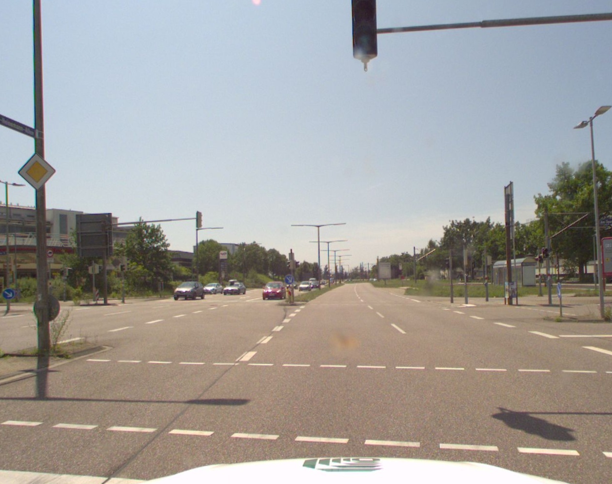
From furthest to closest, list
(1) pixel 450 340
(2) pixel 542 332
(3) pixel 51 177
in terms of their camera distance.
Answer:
(2) pixel 542 332, (1) pixel 450 340, (3) pixel 51 177

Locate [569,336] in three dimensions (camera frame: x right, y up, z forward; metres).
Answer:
(6.78, -2.40, 11.56)

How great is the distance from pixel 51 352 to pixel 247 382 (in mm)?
5341

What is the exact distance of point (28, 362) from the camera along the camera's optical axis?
9.50m

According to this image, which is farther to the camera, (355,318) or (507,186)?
(507,186)

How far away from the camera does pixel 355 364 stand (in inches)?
333

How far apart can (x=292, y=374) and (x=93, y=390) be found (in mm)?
2949

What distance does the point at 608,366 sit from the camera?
25.2 feet

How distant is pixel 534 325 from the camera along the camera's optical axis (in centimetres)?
1461

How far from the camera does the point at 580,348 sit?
31.7ft

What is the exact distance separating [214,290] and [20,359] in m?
52.8

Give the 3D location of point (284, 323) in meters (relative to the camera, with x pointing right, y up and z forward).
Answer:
(-0.75, -2.98, 17.29)

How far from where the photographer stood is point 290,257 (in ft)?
110

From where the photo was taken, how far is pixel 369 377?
721 centimetres

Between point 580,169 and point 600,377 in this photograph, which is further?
point 580,169

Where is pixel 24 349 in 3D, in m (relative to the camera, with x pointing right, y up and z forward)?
(-6.67, -2.55, 11.54)

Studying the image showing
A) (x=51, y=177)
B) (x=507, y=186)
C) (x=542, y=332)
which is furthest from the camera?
(x=507, y=186)

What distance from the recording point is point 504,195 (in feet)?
84.4

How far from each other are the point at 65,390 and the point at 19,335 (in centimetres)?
896

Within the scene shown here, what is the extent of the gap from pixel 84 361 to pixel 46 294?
147 feet

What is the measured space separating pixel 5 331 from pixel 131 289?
3978 cm

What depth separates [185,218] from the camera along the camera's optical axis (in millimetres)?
34946

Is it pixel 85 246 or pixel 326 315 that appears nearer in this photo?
pixel 326 315
